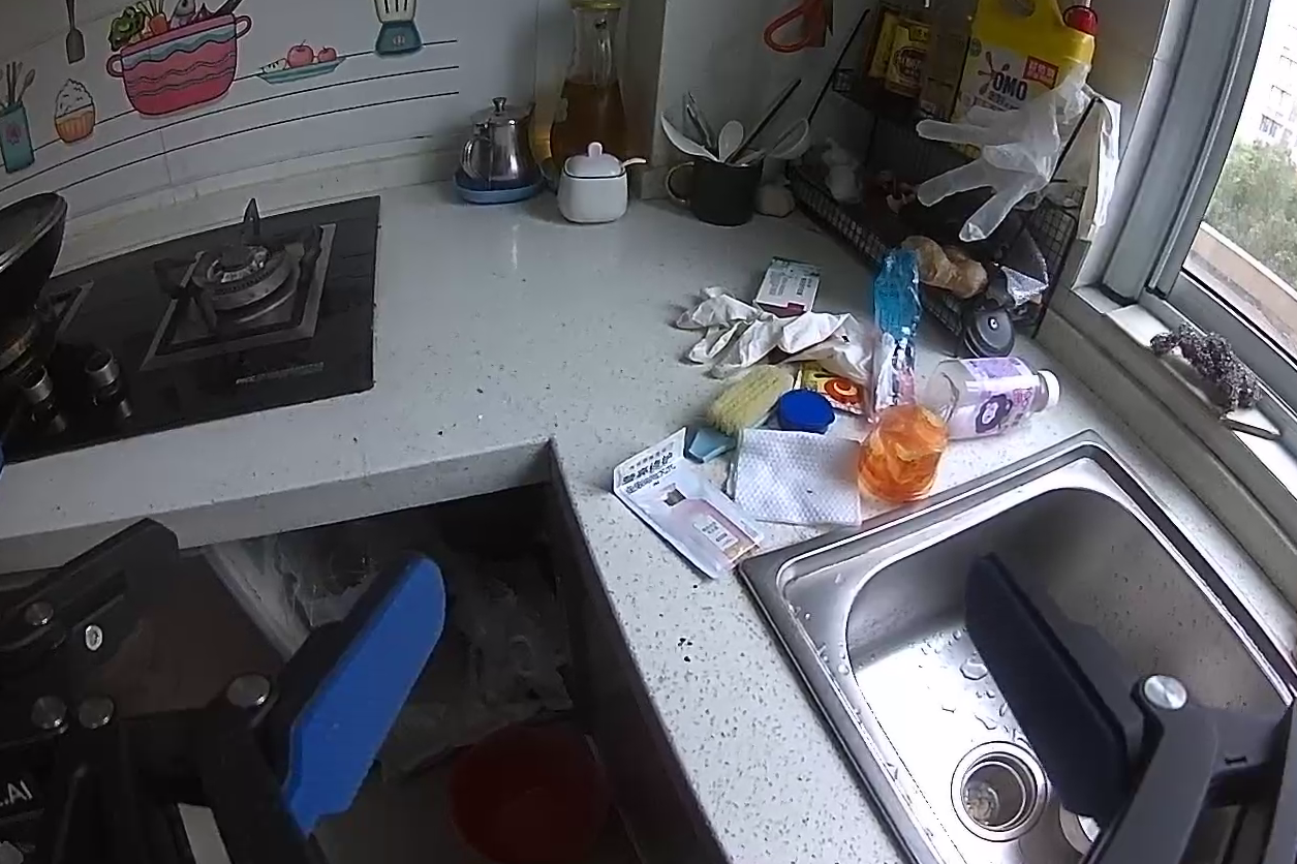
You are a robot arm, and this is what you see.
Input: Judging from the image, how far is the crumpled white paper tissue at (x=795, y=482) from the steel sink at (x=803, y=569)? Measure in centimetres. A rough figure will do. Don't use digits.
Output: Seven centimetres.
Input: the crumpled white paper tissue at (x=795, y=482), width
Measure in centimetres. A rough figure will do. Don't use digits.
Output: Nine centimetres.
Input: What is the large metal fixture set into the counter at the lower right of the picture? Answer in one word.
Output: Sink
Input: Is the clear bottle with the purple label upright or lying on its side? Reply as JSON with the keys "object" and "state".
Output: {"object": "bottle with purple label", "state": "lying on its side"}
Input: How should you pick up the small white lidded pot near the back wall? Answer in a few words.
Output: Grip the body gently, keeping it upright.
